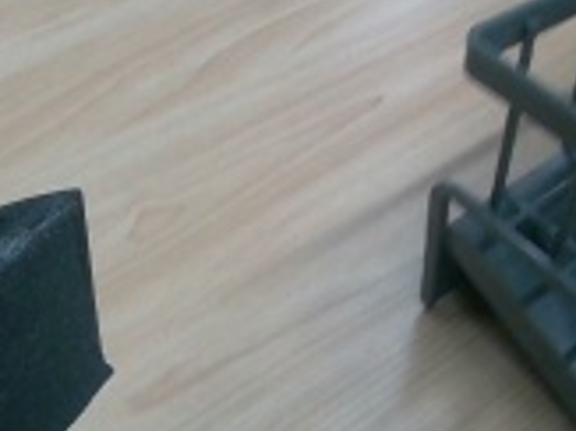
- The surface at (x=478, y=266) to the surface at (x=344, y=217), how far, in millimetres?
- Around 71 millimetres, point to point.
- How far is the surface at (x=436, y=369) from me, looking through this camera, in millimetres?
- Estimated at 224 millimetres.
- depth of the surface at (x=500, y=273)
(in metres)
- I'd estimate 0.199 metres.
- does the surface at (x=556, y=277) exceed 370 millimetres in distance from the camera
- no
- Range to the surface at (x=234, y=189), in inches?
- 10.9 inches from the camera.
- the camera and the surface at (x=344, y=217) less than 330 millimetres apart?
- yes
